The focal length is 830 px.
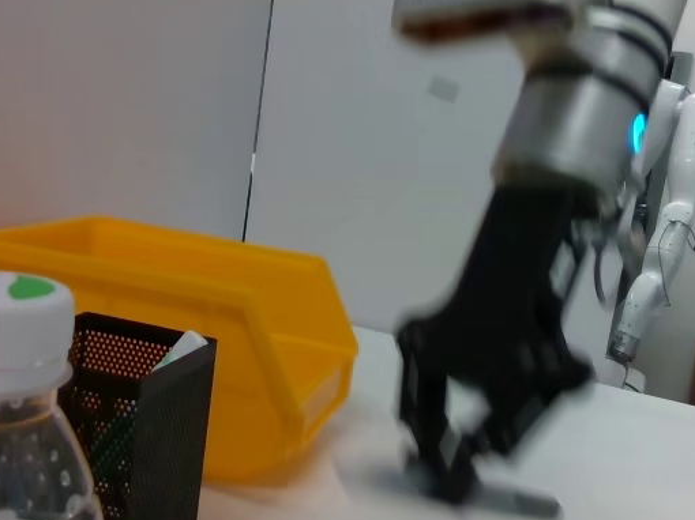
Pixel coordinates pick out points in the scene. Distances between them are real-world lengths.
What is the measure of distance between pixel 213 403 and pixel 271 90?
1.611 feet

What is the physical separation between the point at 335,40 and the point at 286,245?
0.224 metres

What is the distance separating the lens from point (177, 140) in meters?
0.756

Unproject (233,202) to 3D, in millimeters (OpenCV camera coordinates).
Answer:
(-121, -62, 882)

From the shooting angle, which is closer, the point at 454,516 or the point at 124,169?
the point at 454,516

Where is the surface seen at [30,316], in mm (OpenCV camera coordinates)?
(-61, 11, 163)

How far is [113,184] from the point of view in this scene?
2.234ft

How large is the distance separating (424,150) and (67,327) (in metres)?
0.696

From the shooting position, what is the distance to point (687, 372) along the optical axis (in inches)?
105.62

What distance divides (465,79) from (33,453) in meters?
0.710

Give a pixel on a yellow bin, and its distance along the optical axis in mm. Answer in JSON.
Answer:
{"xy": [241, 361], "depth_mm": 455}

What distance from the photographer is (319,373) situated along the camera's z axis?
567mm

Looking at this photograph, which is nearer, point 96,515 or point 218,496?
point 96,515

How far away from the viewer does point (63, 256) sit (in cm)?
47.7

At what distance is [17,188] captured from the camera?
22.89 inches

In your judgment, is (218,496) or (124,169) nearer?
(218,496)

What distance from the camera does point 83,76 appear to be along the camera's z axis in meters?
0.623

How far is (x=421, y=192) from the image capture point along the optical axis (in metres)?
0.852
